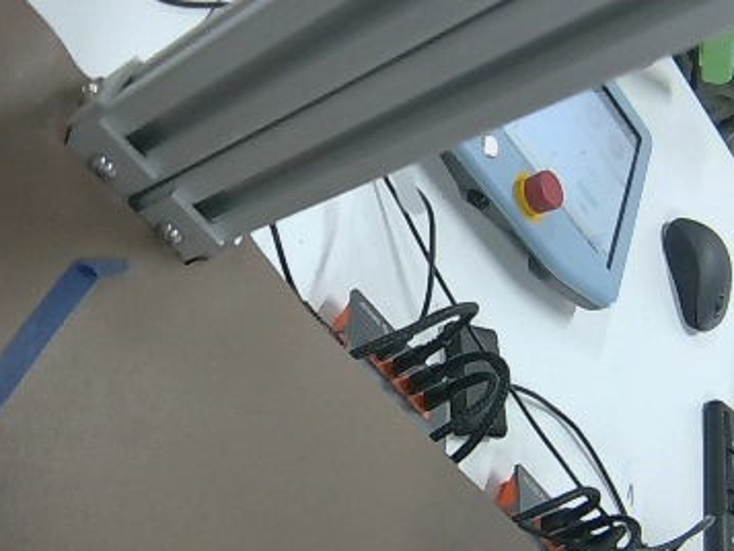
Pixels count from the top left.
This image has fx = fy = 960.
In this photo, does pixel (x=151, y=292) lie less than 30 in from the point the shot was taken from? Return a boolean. true
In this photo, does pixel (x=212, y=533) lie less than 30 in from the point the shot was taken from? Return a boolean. true
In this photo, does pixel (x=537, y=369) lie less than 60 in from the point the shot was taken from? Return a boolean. true
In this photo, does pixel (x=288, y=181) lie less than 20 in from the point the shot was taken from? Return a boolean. true
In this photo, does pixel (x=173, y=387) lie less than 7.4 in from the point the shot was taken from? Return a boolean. false
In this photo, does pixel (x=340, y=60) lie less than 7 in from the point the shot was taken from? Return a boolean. false
